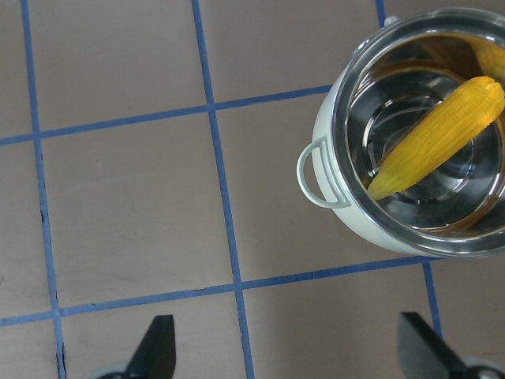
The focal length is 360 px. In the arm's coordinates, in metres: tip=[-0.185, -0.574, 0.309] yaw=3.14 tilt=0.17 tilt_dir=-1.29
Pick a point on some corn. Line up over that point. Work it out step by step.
Corn: pixel (470, 108)
Spot straight below the gripper: (276, 248)
Offset right in the picture ≈ 0.206 m
Offset up in the picture ≈ 0.153 m
Picture right, in the arm's axes = (cos(yaw), sin(yaw)) = (cos(3.14), sin(3.14)) = (-1.000, 0.002)
Picture up, in the arm's axes = (-sin(yaw), cos(yaw)) = (-0.002, -1.000)
Move = offset right * picture right + offset up * picture up = 0.206 * (-1.000, 0.002) + 0.153 * (-0.002, -1.000) = (-0.206, -0.153) m
Goal = tip + move = (-0.185, -0.574) + (-0.206, -0.153) = (-0.391, -0.727) m
Distance to move = sqrt((-0.206)^2 + (-0.153)^2) = 0.257 m
Lined up already (within 0.02 m)? 0.257 >= 0.02, so no
